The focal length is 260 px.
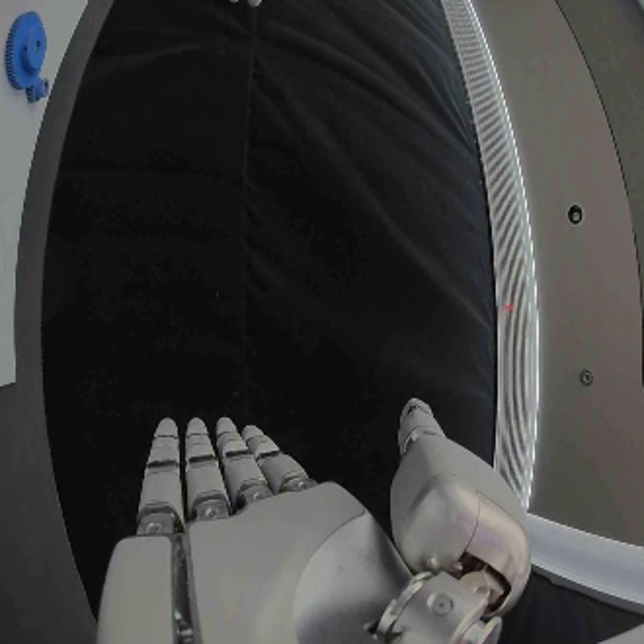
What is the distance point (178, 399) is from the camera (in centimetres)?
58.3

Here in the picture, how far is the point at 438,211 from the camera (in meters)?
1.083

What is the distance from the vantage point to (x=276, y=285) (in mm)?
724

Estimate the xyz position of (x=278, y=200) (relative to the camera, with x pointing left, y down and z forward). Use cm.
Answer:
(12.8, -28.8, 74.4)

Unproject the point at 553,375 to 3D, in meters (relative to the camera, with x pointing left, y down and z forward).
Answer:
(-1.189, 0.208, 1.041)

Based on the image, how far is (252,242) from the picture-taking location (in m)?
0.702

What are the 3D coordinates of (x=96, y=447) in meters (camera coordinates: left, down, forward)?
(0.552, 0.242, 0.476)

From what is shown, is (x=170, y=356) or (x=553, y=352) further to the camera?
(x=553, y=352)

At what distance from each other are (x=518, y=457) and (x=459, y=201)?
1.108m

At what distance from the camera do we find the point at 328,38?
890 mm

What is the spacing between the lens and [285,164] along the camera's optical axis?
30.01 inches

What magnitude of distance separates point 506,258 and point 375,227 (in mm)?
896

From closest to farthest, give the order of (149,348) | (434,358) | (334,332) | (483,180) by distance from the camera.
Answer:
(149,348)
(334,332)
(434,358)
(483,180)

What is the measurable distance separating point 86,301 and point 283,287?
20.88 inches

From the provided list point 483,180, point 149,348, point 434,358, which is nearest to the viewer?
point 149,348

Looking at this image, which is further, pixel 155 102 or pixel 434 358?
pixel 434 358

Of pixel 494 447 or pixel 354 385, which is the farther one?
pixel 494 447

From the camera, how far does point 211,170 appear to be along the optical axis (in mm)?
660

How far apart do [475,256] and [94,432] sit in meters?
1.581

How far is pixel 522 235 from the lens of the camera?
1212 mm

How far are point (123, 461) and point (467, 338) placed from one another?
1.328 meters

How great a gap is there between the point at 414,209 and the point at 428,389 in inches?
22.84

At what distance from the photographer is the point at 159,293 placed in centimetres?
58.3
